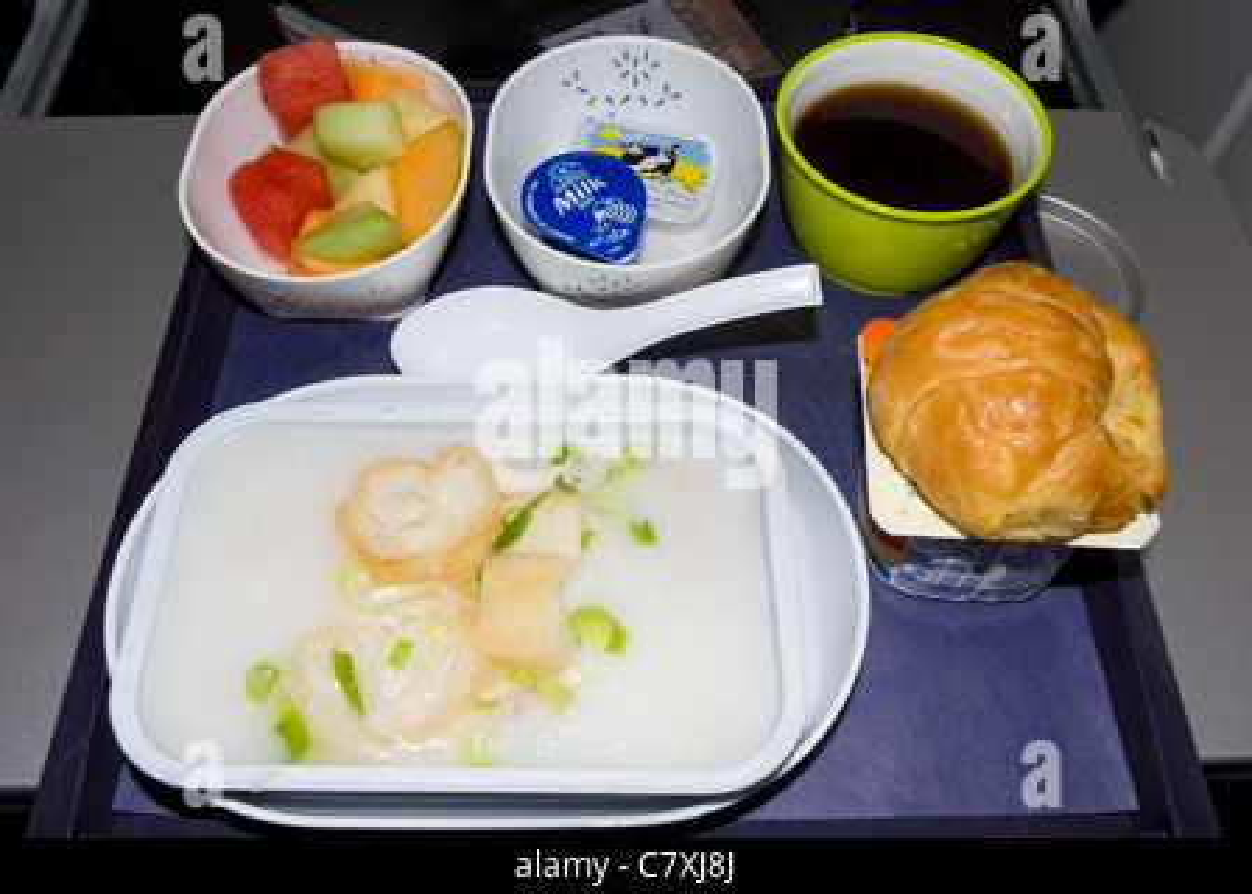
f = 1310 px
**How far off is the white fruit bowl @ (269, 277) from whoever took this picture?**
36.3 centimetres

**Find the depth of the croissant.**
31.3 centimetres

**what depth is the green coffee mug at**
36.6 centimetres

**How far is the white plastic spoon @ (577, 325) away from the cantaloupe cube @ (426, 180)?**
6.1 centimetres

